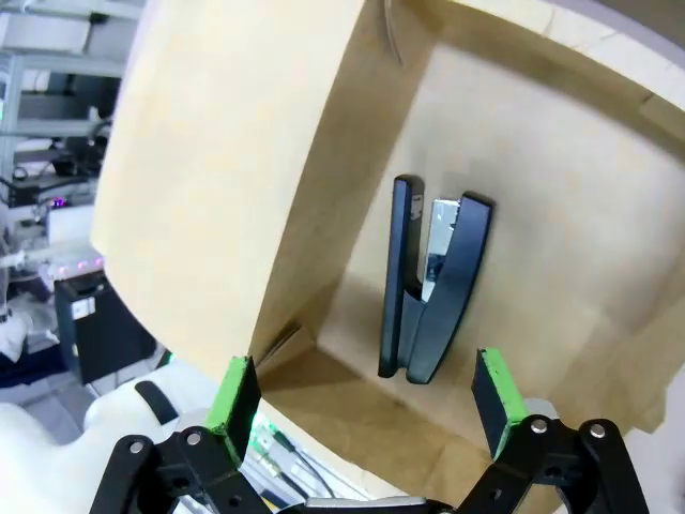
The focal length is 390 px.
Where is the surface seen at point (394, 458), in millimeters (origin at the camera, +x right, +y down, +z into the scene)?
(30, 112, 205)

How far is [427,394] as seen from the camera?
0.251 m

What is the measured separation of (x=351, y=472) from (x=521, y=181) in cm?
18.5

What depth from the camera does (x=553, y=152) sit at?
0.605 ft

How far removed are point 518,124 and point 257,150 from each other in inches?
5.50

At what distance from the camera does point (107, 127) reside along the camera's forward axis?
59.82 inches

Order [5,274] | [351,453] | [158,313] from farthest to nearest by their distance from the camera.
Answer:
[5,274]
[158,313]
[351,453]

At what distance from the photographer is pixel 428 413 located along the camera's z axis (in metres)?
0.253

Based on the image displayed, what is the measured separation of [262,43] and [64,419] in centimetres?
337.4

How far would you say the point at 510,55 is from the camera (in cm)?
18.2

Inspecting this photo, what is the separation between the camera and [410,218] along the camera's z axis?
21.8 cm

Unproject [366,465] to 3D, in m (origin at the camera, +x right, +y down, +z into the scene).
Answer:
(0.013, 0.109, 0.192)

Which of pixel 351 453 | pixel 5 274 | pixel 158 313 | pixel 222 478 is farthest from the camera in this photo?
pixel 5 274

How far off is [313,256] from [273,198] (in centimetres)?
4.8

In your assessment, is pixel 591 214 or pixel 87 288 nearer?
pixel 591 214

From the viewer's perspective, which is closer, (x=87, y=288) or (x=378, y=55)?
(x=378, y=55)

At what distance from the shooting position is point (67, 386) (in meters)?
2.527

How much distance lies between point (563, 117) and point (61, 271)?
2183 mm

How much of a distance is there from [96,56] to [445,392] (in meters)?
2.510

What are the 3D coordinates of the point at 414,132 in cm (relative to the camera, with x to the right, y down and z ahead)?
(4.3, -7.9, 22.1)

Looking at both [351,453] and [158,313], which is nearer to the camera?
[351,453]

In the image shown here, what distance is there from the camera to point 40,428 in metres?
0.279

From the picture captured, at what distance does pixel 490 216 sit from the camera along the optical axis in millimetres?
190
